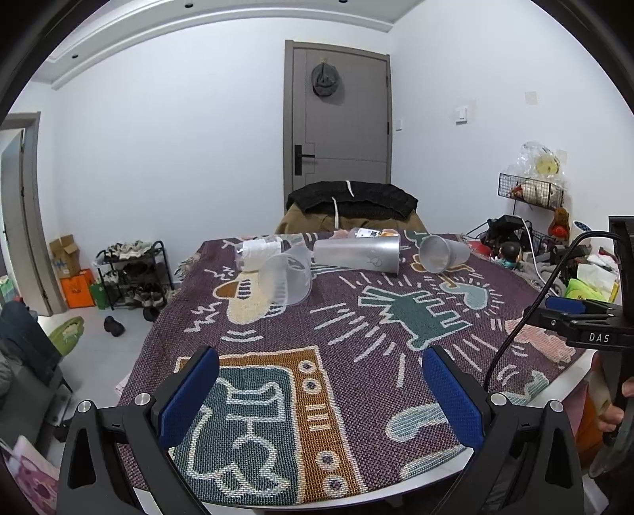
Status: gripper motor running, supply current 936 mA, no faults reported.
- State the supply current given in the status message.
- 936 mA
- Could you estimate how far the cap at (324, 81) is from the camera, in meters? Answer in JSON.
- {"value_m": 1.37}
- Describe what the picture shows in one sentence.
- A gripper with blue pads reaches toward a table covered with a patterned purple cloth, on which several clear plastic cups lie, in a white-walled room with a grey door and a shoe rack in the background.
